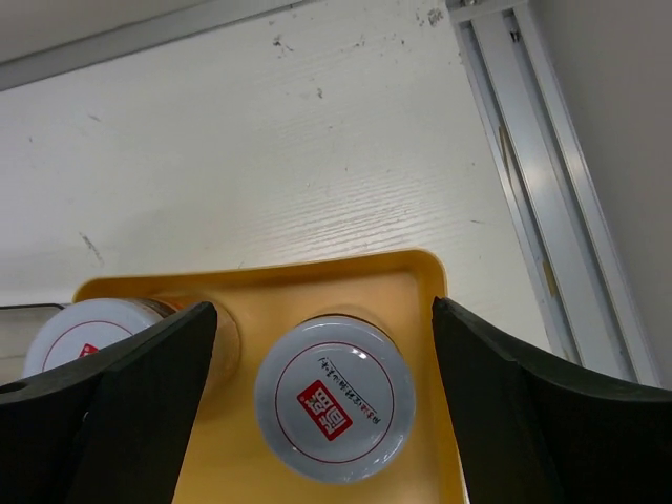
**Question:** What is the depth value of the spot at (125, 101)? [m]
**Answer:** 0.273 m

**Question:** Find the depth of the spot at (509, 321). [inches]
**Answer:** 9.8 in

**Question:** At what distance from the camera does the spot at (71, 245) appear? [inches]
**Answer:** 10.4 in

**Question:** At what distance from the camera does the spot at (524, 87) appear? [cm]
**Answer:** 27.0 cm

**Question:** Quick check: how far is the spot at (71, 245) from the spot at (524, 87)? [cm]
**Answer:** 31.2 cm

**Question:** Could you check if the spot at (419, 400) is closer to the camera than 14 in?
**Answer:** yes

